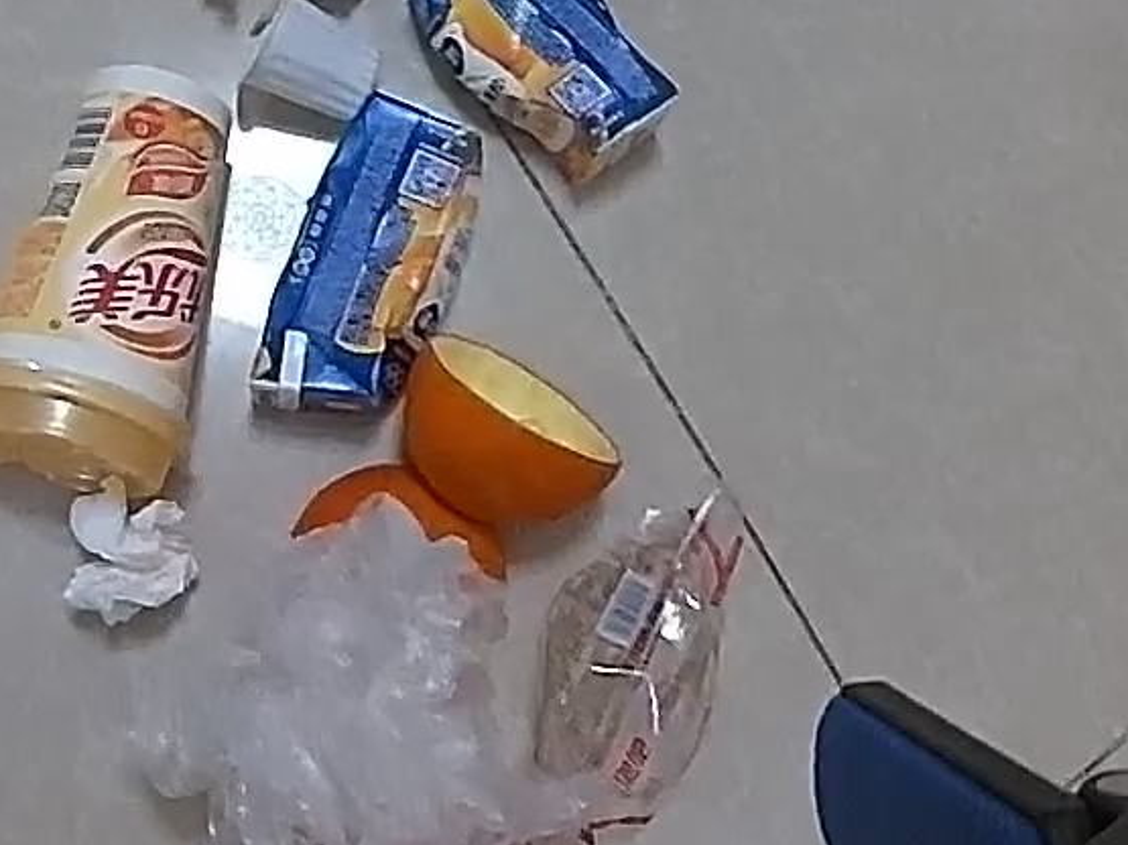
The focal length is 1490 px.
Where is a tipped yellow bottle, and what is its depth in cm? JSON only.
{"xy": [104, 287], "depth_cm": 50.1}
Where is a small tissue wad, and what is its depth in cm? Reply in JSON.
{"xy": [129, 555], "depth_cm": 52.2}
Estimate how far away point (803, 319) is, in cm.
57.8
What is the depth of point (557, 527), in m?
0.547
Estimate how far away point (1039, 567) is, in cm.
56.5
